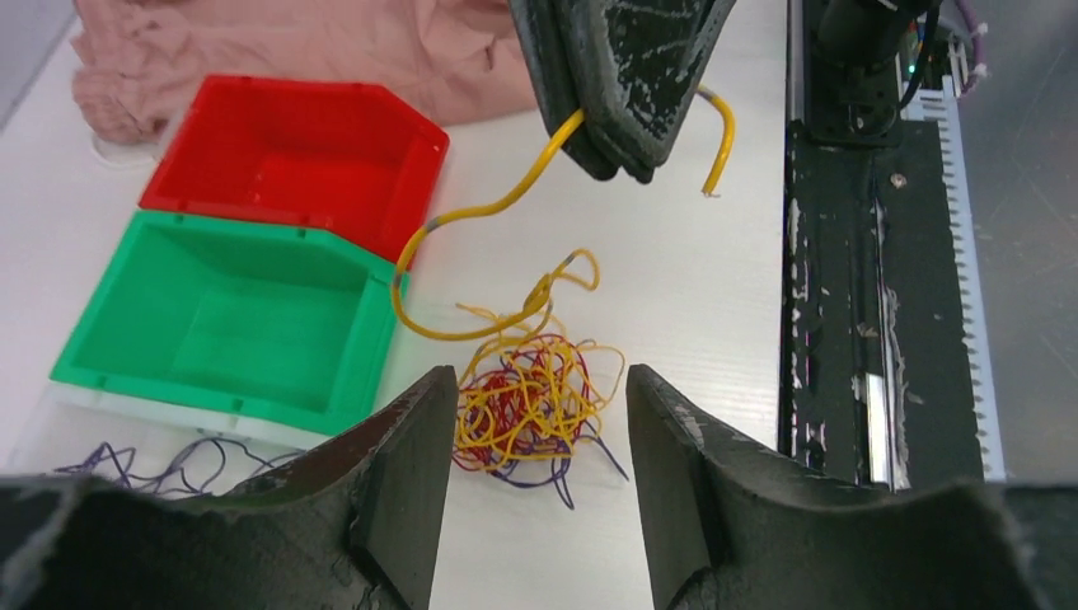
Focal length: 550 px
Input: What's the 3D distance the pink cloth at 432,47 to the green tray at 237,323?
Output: 26.9 cm
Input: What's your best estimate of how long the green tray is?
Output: 18.3 cm
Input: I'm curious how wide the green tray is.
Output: 12.1 cm
